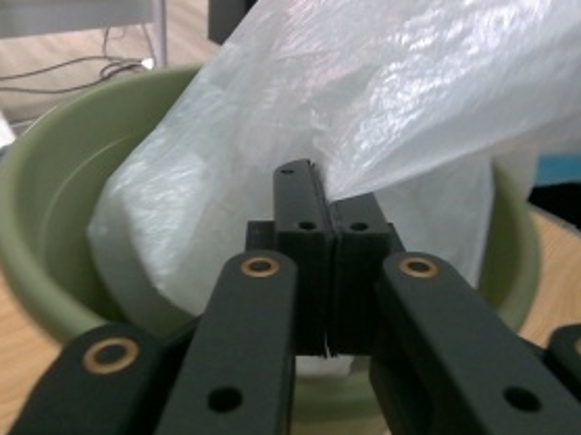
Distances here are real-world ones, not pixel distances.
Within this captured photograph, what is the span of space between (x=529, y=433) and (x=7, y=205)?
163 millimetres

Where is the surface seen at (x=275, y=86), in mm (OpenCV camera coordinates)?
(-5, -44, 150)

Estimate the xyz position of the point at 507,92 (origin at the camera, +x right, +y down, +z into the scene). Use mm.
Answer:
(61, -36, 128)

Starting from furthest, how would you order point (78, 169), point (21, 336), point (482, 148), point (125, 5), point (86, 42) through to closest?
point (86, 42)
point (125, 5)
point (21, 336)
point (78, 169)
point (482, 148)

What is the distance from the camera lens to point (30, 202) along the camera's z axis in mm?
174

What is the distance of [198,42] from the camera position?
8.214 ft

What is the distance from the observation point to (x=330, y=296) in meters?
0.090

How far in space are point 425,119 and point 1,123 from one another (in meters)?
1.826

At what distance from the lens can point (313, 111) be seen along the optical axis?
5.23 inches

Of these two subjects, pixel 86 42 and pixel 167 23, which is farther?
pixel 167 23

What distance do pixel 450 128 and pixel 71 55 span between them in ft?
7.990

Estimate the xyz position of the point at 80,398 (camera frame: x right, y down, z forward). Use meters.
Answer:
(-0.024, 0.021, 0.052)

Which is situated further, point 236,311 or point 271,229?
point 271,229

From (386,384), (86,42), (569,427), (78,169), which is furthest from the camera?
(86,42)

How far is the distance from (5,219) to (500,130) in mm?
158

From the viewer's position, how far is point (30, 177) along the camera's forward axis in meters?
0.177

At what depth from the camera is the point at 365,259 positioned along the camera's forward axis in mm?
86

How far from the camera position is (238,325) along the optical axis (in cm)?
6.3

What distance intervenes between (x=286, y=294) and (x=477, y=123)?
8.5 centimetres

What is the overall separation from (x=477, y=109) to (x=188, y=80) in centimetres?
18.1

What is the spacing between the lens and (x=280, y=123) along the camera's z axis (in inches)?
5.55

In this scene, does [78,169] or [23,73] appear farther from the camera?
[23,73]

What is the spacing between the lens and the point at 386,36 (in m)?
0.136
